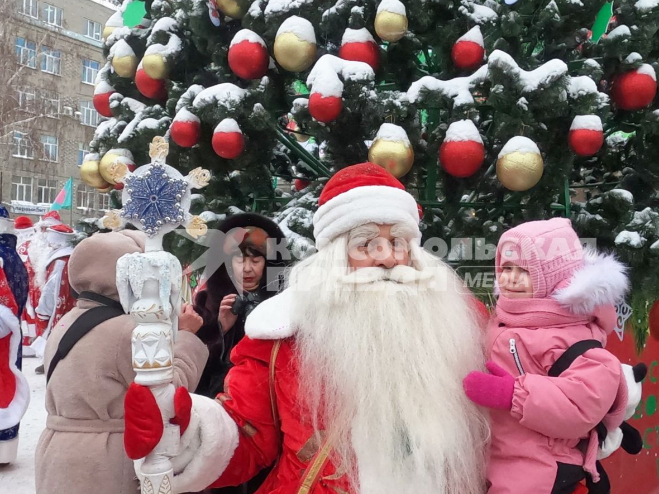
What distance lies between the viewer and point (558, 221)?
1.79 m

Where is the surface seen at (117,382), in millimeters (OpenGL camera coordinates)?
(-714, -462, -2067)

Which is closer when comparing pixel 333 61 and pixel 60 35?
pixel 333 61

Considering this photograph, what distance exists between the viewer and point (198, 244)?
133 inches

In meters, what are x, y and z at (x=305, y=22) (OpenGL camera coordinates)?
(-0.12, 1.12, -3.02)

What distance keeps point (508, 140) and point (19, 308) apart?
302cm

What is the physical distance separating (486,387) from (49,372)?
1.51 m

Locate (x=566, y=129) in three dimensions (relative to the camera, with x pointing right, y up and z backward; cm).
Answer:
(119, 59, -290)

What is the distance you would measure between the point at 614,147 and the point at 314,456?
9.74 ft

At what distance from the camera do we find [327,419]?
1.52m

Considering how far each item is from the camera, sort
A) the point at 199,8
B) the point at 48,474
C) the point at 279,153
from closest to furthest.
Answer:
1. the point at 48,474
2. the point at 199,8
3. the point at 279,153

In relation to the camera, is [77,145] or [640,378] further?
[77,145]

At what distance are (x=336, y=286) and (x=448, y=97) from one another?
1596mm

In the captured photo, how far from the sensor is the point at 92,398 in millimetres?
2036

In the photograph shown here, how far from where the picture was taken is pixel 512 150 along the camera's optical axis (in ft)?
8.78

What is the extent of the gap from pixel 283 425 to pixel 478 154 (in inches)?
67.1

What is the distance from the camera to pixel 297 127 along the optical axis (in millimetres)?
3979

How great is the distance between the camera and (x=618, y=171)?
3750 mm

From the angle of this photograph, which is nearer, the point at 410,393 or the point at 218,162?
the point at 410,393

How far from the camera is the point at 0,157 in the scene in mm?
20241

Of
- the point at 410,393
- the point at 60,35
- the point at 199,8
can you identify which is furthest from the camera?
the point at 60,35

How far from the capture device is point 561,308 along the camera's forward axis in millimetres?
1705

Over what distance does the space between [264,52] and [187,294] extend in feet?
6.06
